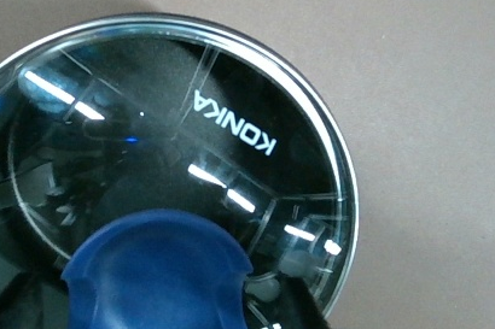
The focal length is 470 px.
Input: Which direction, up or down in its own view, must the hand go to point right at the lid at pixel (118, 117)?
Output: Up
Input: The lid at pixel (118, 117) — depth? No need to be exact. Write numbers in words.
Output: Nine inches
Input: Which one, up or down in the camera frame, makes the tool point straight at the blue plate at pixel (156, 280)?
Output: Up
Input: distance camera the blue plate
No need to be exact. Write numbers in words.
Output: Six inches
